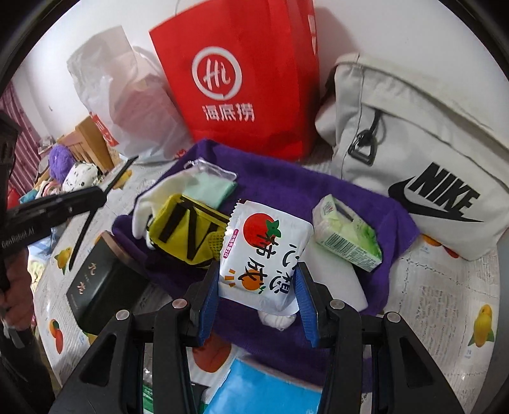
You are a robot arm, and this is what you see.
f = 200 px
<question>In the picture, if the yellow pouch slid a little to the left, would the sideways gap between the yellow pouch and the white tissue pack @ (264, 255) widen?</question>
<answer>yes</answer>
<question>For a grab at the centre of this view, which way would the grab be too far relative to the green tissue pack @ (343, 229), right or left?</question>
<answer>left</answer>
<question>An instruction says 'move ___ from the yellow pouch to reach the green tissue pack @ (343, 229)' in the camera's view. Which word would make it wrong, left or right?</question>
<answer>left</answer>
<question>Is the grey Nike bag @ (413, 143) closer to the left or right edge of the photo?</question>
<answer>right</answer>
